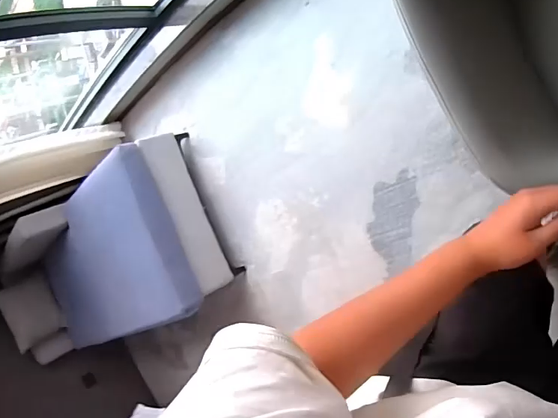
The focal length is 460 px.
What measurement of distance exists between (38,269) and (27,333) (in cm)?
38.7

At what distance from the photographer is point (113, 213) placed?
6.160 feet

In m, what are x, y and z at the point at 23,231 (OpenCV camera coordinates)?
(-1.213, 0.059, 1.934)

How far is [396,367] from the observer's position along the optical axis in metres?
0.534

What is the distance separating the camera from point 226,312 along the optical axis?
220.7 cm

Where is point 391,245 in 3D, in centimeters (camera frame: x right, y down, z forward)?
(38.8, 12.7, 156.6)

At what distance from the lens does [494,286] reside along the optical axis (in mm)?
619

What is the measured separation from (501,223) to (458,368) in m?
0.230

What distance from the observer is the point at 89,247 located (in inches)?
80.69

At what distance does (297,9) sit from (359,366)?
57.77 inches

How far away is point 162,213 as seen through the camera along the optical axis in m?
1.788

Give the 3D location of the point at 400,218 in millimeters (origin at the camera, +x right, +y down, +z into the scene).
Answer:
(402, 28, 1503)

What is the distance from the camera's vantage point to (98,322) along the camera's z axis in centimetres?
225.2

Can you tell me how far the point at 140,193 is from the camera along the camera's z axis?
5.820ft

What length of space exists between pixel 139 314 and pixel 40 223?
0.635 meters

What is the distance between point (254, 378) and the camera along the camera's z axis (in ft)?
0.992
